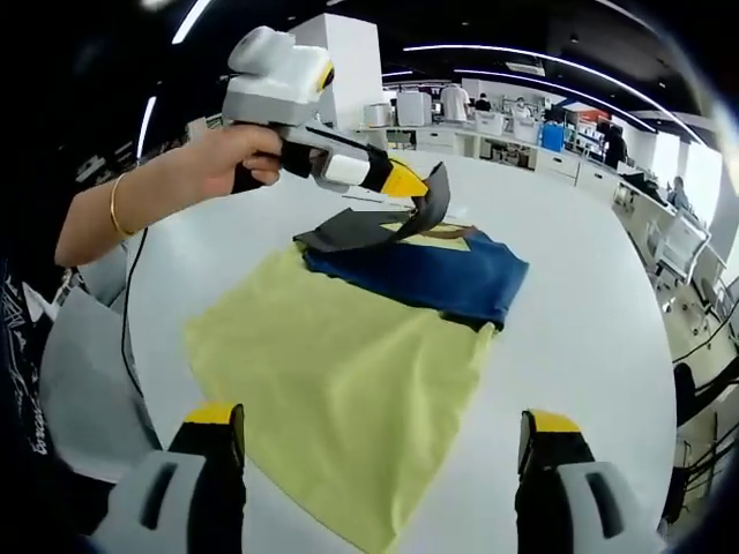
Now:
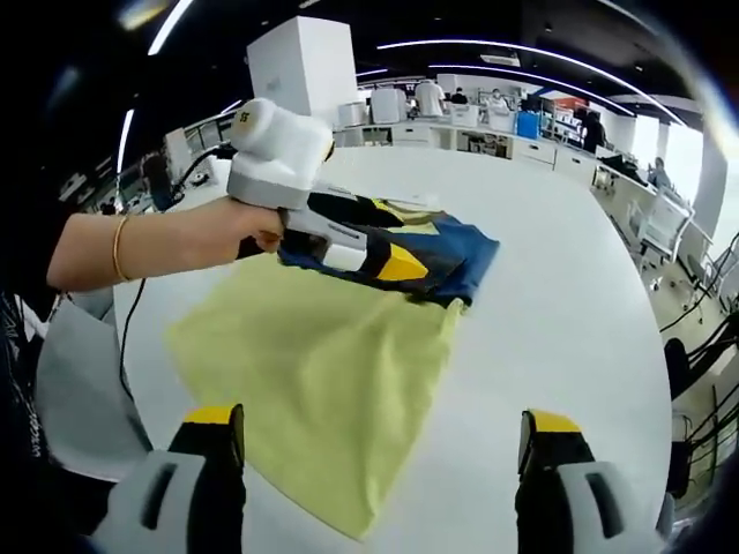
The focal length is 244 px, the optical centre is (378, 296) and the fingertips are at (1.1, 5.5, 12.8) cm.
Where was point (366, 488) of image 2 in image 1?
[390, 509]
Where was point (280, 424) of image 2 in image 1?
[303, 438]
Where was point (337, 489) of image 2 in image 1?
[361, 508]
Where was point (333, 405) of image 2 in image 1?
[359, 422]
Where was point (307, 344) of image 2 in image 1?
[333, 357]
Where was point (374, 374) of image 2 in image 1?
[402, 392]
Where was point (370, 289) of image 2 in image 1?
[399, 304]
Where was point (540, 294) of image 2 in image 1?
[567, 321]
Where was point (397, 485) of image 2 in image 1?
[421, 508]
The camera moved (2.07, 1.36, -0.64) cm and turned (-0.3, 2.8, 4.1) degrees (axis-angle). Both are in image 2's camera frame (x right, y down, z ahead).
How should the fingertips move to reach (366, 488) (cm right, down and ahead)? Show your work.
Match in image 1: (390, 509)
Lens distortion: too large to triangulate
Depth ≈ 13.3 cm
Right of the camera ≈ -0.8 cm
Down from the camera ≈ 13.5 cm
From the fingertips = (right, down, depth) - fingertips = (-0.8, 13.5, 13.3) - (1.1, 5.5, 12.8) = (-1.9, 8.0, 0.5) cm
Would closing now pinch that exact spot? no
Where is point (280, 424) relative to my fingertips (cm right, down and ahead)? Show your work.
Match in image 1: (303, 438)
Lens distortion: too large to triangulate
Depth ≈ 17.3 cm
Right of the camera ≈ -8.3 cm
Down from the camera ≈ 10.7 cm
From the fingertips = (right, down, depth) - fingertips = (-8.3, 10.7, 17.3) - (1.1, 5.5, 12.8) = (-9.4, 5.2, 4.5) cm
Would closing now pinch that exact spot? no
